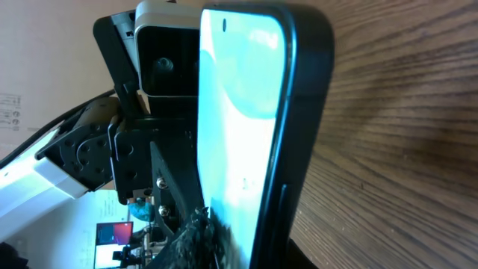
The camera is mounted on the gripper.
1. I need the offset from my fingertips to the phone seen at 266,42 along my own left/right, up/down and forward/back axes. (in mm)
7 mm right, 67 mm up, 17 mm back
